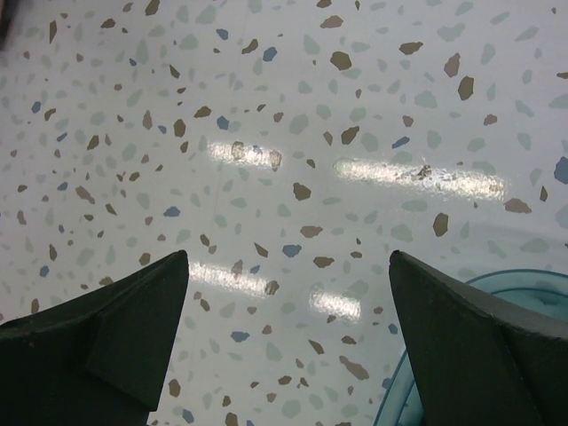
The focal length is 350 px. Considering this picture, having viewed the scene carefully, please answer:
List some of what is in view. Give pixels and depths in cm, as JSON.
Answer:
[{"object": "blue tub", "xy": [409, 409], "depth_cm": 26.1}]

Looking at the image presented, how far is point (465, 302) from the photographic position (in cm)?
8.8

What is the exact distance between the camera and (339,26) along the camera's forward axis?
32.4 cm

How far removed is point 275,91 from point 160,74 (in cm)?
13.2

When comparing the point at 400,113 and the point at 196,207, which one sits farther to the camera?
the point at 196,207

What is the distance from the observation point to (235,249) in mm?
350

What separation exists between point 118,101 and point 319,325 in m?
0.322

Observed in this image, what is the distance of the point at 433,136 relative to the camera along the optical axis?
0.304 metres

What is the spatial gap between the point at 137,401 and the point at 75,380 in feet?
0.111

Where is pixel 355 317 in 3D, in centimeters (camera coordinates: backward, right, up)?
(-32.1, 5.9, -9.1)

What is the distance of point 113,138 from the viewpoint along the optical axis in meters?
0.386

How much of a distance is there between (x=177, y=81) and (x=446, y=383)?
36.9 cm

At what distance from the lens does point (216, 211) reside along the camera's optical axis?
0.355 metres

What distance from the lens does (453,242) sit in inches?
11.83

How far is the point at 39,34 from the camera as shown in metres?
0.411

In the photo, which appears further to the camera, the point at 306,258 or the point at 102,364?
the point at 306,258

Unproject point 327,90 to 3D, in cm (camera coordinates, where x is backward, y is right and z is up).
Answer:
(-32.7, 3.5, 12.0)

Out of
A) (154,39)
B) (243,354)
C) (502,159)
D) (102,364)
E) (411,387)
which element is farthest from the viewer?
(154,39)
